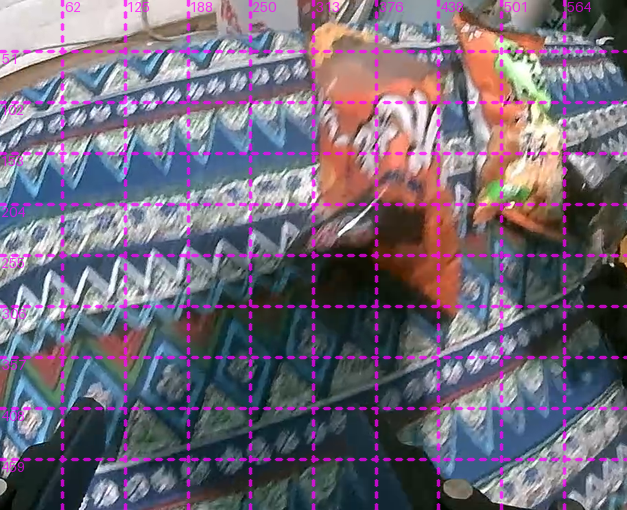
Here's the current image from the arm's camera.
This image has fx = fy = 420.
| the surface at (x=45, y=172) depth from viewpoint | 19.7 centimeters |
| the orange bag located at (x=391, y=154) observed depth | 17.2 centimeters |
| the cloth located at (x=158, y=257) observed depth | 20.0 centimeters |
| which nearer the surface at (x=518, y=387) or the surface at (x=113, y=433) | the surface at (x=113, y=433) |
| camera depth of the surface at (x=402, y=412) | 20.4 centimeters |
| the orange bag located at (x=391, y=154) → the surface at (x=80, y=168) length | 16.4 centimeters |
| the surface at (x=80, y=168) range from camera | 20.5 centimeters |
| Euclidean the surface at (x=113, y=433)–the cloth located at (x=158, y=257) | 8.9 centimeters |
